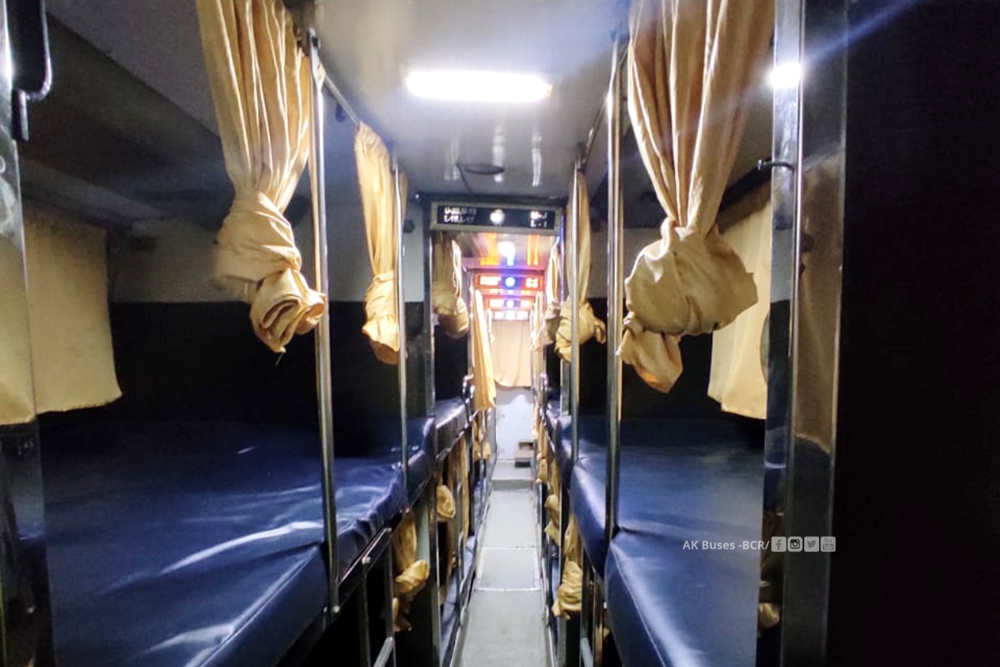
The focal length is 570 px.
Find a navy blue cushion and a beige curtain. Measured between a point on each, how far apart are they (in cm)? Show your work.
Navy blue cushion: at (666, 477), depth ≈ 145.8 cm
Beige curtain: at (380, 241), depth ≈ 160.0 cm
Gap in the image plane ≈ 97.8 cm
Depth gap = 160.0 − 145.8 = 14.2 cm
Total distance = √(gap in the image plane² + depth gap²) = √(97.8² + 14.2²) = 98.8 cm
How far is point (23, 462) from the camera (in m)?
0.57
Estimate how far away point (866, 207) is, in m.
0.57
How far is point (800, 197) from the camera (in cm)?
59.2
